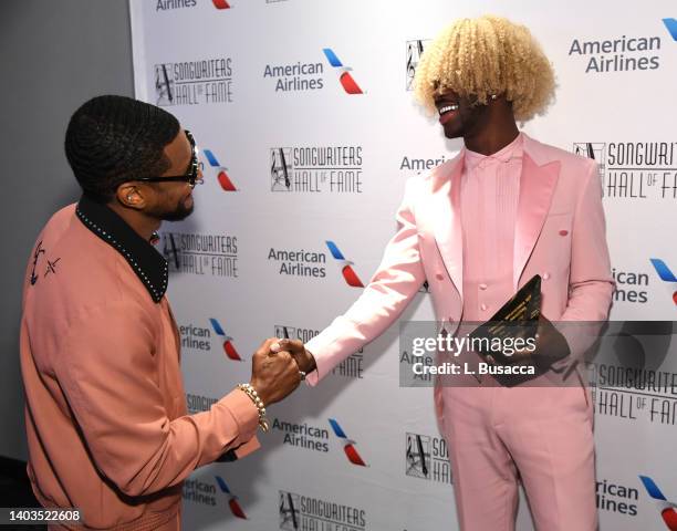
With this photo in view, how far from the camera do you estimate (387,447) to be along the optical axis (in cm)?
261

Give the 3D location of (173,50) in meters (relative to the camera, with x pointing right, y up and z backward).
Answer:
(-0.72, 0.94, -2.86)

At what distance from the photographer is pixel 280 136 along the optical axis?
8.68 ft

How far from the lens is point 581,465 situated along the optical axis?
1.73 metres

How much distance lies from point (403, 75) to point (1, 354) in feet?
9.20

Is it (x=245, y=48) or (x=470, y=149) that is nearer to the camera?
(x=470, y=149)

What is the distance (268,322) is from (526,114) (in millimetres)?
1417

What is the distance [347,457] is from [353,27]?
169 centimetres

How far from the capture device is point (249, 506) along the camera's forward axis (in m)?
3.00

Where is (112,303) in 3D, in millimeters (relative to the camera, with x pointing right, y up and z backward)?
(-486, -82, -1411)

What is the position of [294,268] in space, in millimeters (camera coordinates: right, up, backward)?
(-179, -11, -2695)

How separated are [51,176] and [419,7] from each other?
2069 mm

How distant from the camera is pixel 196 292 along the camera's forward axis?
3006 millimetres

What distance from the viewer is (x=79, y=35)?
308cm

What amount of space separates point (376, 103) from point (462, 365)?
1.04m

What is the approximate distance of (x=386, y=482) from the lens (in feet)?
8.67

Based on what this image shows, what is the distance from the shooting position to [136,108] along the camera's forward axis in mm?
1522

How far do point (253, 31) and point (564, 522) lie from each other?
2.07 m

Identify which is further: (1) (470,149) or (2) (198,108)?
(2) (198,108)

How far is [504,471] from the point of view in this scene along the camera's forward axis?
6.16 ft

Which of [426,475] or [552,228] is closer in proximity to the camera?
[552,228]

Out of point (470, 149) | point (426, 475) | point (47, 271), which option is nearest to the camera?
point (47, 271)

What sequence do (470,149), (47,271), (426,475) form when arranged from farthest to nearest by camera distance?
(426,475), (470,149), (47,271)
